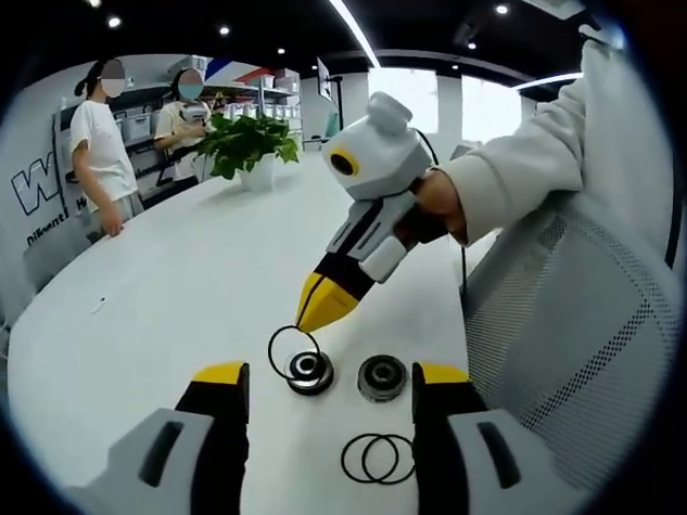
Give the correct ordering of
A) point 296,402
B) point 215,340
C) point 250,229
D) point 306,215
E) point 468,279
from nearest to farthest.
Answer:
1. point 296,402
2. point 215,340
3. point 468,279
4. point 250,229
5. point 306,215

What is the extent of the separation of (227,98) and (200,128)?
2.256 metres

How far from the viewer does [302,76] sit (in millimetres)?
4035

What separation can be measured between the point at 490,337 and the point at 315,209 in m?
0.457

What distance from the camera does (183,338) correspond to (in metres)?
0.218

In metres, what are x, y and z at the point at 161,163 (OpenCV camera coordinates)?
(-2.132, -1.121, 1.889)

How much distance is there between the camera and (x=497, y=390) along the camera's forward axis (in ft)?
0.506

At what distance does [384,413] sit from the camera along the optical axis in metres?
0.155

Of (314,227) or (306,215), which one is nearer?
(314,227)

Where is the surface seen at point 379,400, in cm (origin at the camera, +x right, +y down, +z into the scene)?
(3.0, 12.0, 16.4)

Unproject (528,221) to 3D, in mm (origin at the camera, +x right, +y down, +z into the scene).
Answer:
(223, -44, 209)

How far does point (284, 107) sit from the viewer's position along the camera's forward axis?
3.282 metres

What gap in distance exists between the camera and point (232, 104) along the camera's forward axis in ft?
7.376

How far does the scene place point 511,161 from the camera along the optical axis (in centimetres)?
17.3

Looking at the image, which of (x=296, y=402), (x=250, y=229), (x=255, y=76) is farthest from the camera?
(x=255, y=76)

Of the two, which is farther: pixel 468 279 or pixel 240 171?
pixel 240 171

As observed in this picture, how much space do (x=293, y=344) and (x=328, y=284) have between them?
9.8cm

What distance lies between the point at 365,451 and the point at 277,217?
48.9cm

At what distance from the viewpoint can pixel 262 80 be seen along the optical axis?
2523mm

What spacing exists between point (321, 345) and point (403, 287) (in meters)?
0.134

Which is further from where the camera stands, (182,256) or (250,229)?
(250,229)

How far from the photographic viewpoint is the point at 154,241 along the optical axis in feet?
1.522

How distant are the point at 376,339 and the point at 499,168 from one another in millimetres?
216
